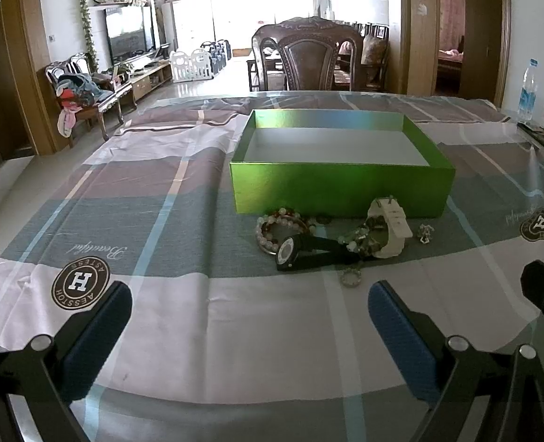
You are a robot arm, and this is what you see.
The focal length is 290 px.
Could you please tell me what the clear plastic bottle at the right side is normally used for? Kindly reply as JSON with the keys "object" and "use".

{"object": "plastic bottle", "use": "holding drinking water or another drink"}

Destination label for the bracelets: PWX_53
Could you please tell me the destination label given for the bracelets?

PWX_53

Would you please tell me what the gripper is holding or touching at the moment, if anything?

Nothing; the gripper is empty.

How far from the desk at (201, 325) is the white watch at (389, 224)? Reply in plain English.

19.8 cm or so.

Distance of the green box at (338, 189) from the lens? Reply in plain English.

It's roughly 32.8 cm from the lens.

Estimate how far from the lens the black watch at (295, 252) is. Reply in plain English.

About 28.0 cm.

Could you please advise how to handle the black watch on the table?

Lift it gently by its strap and avoid scratching or pressing hard on its face.

